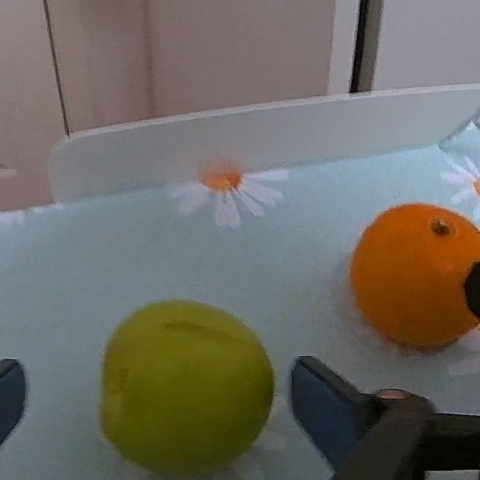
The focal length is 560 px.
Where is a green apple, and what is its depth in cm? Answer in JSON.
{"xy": [188, 377], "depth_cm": 14.6}
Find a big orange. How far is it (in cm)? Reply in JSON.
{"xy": [412, 258], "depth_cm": 18.2}
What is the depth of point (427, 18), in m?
0.321
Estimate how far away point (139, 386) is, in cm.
14.9
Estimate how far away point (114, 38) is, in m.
1.102
